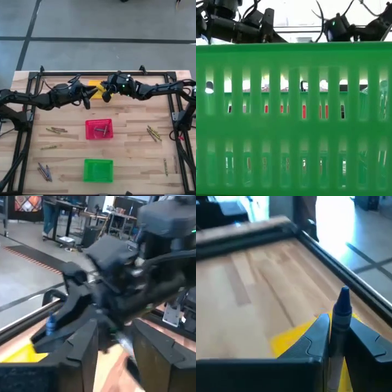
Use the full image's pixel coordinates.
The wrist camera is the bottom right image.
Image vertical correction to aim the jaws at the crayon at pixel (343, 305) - Up.
